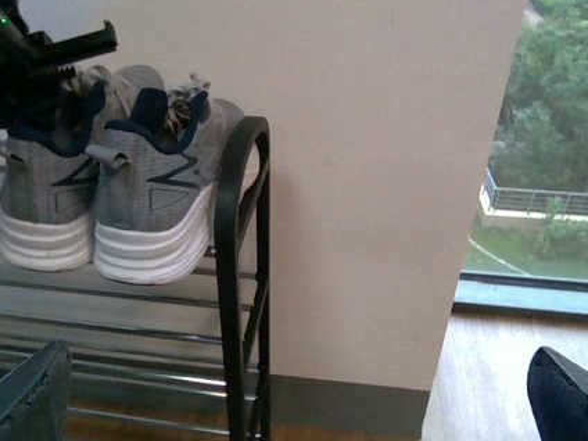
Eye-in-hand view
(1) which is deeper the surface at 454,212 or the surface at 61,72
Solution: surface at 454,212
(2) Depth reading at the surface at 416,196, in cm?
Solution: 62
(3) Which of the surface at 391,42 and the surface at 537,325 is at the front, depth-wise?
Solution: surface at 391,42
(4) Which is the closer of the two, the surface at 18,100 or the surface at 31,437?
Solution: surface at 31,437
(5) What's the 3D distance the surface at 416,196 to the surface at 454,212, in cm?
Solution: 5
(6) What is the distance between the surface at 18,100 and the surface at 391,42, measured point to point, in cm?
Solution: 34
